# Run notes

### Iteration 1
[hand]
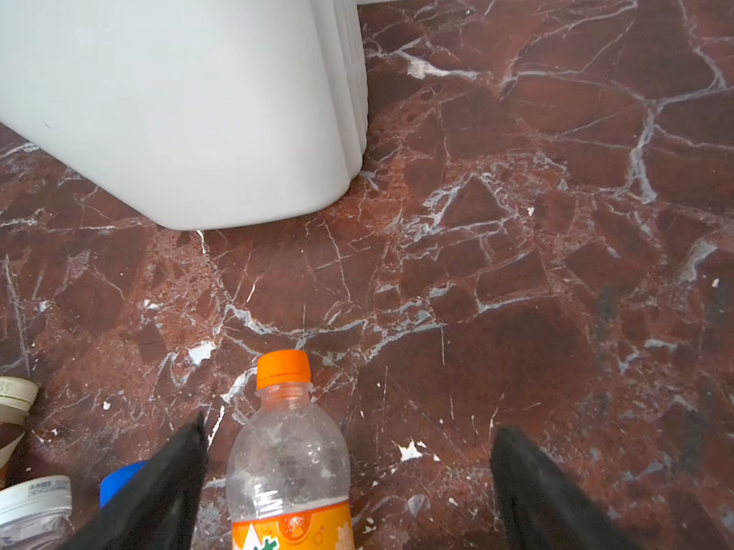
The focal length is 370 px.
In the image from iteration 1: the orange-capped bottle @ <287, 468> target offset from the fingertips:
left by 2.4 cm, down by 7.8 cm, forward by 4.3 cm

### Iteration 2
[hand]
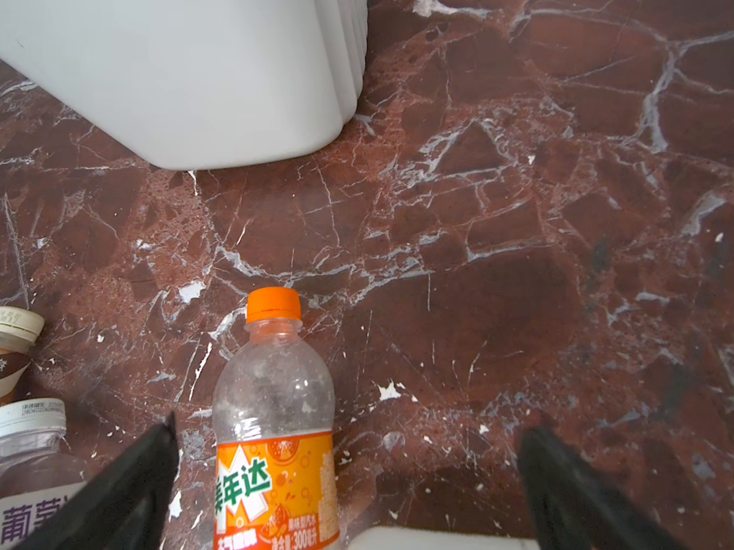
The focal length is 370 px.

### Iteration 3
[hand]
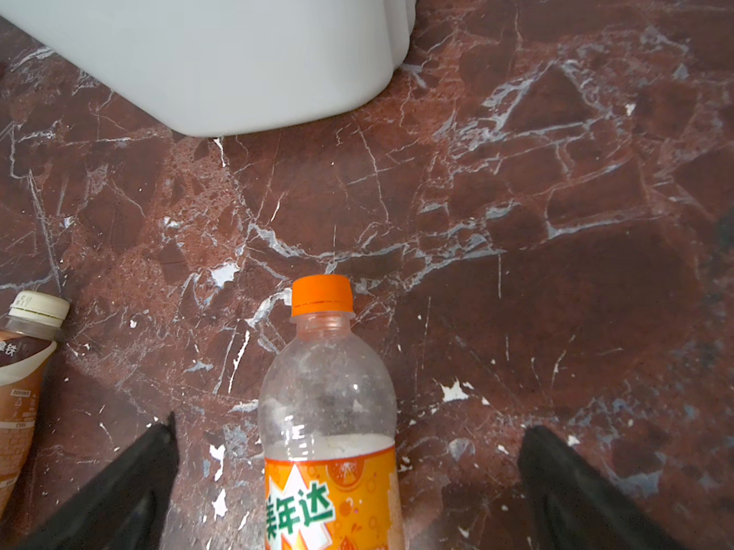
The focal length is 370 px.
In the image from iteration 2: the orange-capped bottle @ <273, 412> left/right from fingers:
left by 3.0 cm

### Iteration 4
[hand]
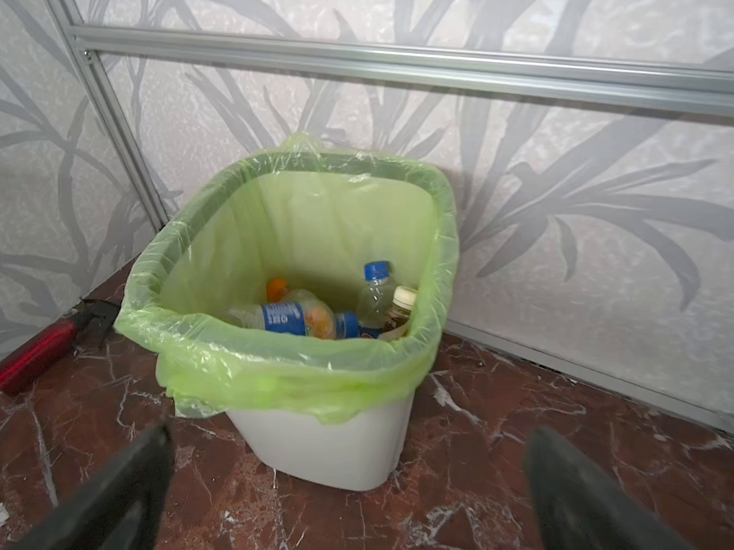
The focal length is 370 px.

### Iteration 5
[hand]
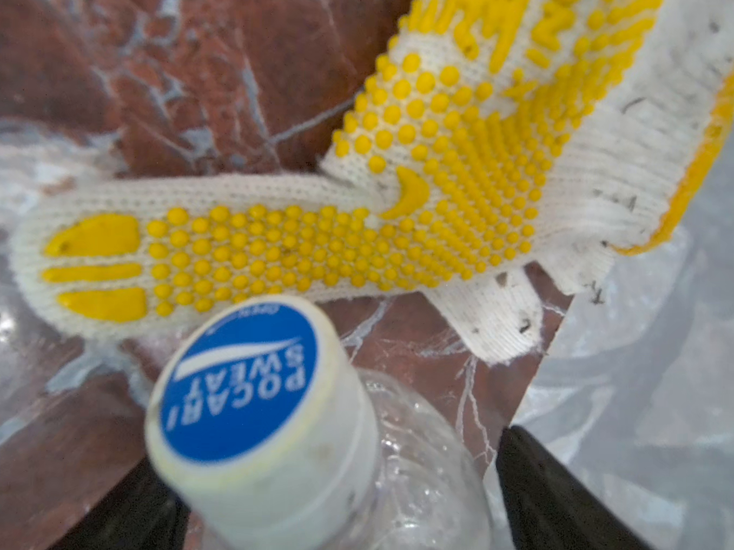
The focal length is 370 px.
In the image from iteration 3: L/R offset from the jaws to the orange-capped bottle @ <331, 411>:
left by 0.3 cm
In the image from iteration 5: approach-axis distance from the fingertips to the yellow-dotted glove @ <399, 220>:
0.9 cm
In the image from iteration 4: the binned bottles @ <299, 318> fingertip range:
32.3 cm
